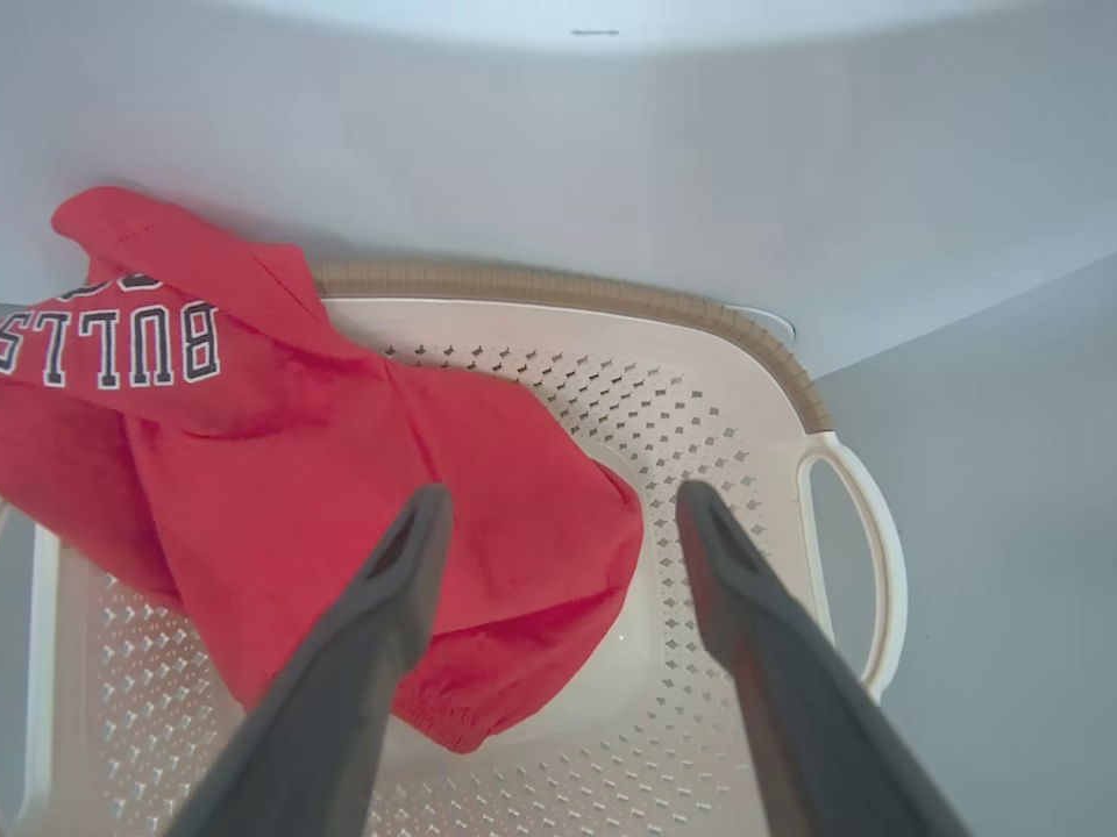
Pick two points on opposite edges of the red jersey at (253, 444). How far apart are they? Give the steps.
True size ≈ 26.3 cm
Edges: (63, 295), (563, 687)
Size in pixels = √((563 − 63)² + (687 − 295)²) = 635 px
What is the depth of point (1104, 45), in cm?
11.8
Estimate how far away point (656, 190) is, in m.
0.18
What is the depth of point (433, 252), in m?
0.22
